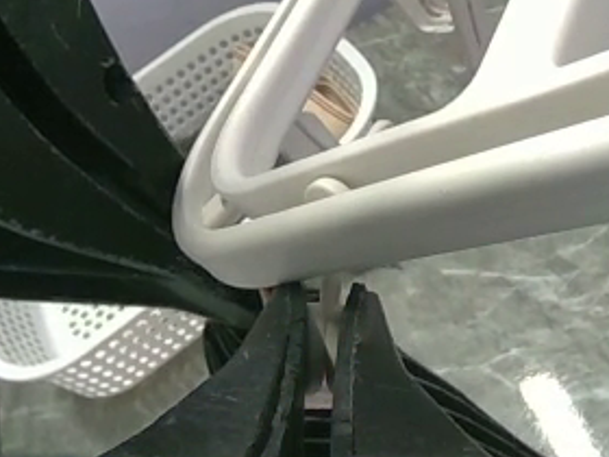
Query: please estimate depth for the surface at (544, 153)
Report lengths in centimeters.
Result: About 11.2 cm.
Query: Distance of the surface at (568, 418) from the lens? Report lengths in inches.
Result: About 19.9 in.
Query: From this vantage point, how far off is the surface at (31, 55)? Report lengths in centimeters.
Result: About 15.1 cm.
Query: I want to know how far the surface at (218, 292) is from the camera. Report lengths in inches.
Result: About 8.0 in.
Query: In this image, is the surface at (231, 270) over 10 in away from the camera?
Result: No.
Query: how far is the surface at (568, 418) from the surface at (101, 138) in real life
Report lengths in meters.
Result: About 0.410 m.
